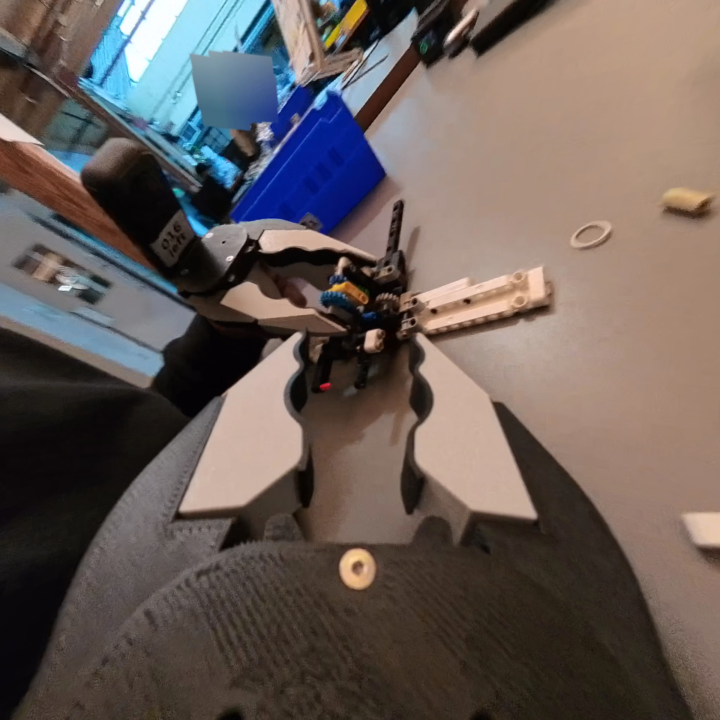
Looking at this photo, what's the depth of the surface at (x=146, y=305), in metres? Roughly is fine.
4.27

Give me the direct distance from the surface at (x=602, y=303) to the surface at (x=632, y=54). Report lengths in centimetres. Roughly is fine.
21

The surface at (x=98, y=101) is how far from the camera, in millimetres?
4290

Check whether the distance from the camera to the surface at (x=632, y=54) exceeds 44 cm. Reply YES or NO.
NO

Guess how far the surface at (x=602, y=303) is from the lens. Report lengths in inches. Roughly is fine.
6

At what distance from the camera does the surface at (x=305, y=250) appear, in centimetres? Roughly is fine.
23

